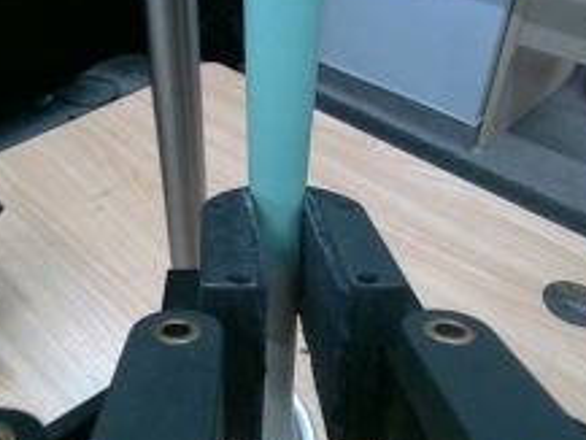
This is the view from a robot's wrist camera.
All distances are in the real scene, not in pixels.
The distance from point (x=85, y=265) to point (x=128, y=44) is 1.55 m.
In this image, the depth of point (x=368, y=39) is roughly 1.81 m.
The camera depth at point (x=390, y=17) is 1.73 m.
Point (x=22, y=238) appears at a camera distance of 0.54 m.
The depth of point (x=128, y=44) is 1.89 m.
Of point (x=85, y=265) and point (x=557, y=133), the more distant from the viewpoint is point (x=557, y=133).
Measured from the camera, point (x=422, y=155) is 1.72 m away.
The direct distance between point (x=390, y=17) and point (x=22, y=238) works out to 1.44 m.
